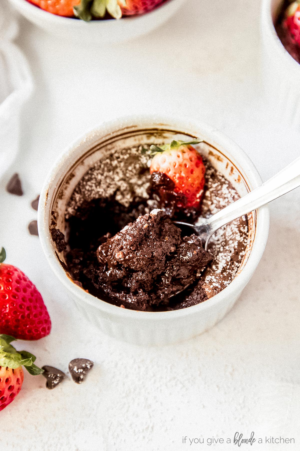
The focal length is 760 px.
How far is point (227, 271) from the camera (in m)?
0.290
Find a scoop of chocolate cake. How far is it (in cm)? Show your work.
Pixel: (150, 262)
Edges: (98, 279), (202, 245)
Size in the image = sqrt((202 - 98)**2 + (279 - 245)**2) = 109 px
Actual size ~ 4.2 cm
Distance = focal length * actual size / size in the image = 760 * 4.2 / 109 = 29.3 cm
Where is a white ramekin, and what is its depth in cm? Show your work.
Pixel: (149, 134)
Edges: (131, 117), (171, 341)
Size in the image = sqrt((171 - 131)**2 + (341 - 117)**2) = 228 px
Actual size ~ 8.8 cm
Distance = focal length * actual size / size in the image = 760 * 8.8 / 228 = 29.3 cm
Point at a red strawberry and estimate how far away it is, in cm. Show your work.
Pixel: (181, 168)
Edges: (165, 145), (201, 197)
Size in the image = sqrt((201 - 165)**2 + (197 - 145)**2) = 63 px
Actual size ~ 2.5 cm
Distance = focal length * actual size / size in the image = 760 * 2.5 / 63 = 30.2 cm
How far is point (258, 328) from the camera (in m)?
0.315
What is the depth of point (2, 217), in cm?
33.7
